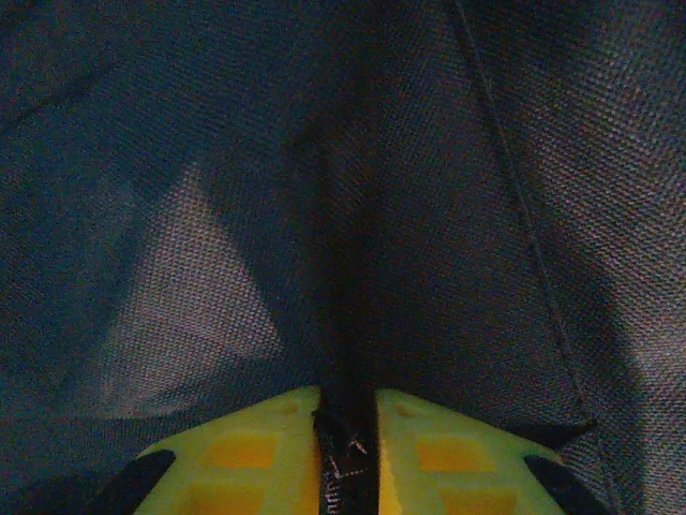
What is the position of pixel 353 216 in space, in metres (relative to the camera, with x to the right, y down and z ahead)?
(0.002, -0.009, 0.093)

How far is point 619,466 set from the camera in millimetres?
91

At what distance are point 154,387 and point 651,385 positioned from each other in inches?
4.64

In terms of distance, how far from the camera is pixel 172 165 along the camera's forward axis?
0.10 metres

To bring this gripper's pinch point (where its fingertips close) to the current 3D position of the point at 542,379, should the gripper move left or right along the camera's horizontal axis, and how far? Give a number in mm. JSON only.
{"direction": "right", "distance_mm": 45}

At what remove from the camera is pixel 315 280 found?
0.09m

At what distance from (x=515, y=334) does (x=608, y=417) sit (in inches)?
1.08

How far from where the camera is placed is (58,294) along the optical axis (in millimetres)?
122

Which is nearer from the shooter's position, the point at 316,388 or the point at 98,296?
the point at 316,388

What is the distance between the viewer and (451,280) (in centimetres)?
9.4

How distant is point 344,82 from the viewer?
3.69 inches

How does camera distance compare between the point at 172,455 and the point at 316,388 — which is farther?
the point at 316,388

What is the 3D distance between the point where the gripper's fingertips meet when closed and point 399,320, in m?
0.02

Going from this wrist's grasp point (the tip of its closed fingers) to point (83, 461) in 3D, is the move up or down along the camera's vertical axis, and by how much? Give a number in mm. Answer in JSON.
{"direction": "down", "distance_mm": 27}

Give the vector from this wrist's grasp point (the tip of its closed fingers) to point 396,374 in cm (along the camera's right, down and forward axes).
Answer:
(1.1, -0.7, 0.5)

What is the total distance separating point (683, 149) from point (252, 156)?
0.08 m

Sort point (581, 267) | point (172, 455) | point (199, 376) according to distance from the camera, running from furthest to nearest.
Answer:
point (199, 376)
point (581, 267)
point (172, 455)

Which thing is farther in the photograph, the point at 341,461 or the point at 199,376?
the point at 199,376

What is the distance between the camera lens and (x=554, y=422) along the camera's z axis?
3.77 inches

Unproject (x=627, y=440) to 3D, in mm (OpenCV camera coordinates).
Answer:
(62, 40, 90)

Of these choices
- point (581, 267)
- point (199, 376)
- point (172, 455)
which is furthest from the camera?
point (199, 376)

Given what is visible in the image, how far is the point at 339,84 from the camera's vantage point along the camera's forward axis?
0.09 meters

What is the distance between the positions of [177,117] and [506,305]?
0.289 feet

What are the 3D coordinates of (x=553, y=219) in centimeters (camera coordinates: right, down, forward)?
(4.3, -0.8, 8.5)

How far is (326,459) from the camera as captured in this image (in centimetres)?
8.5

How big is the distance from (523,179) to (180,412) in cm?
10.2
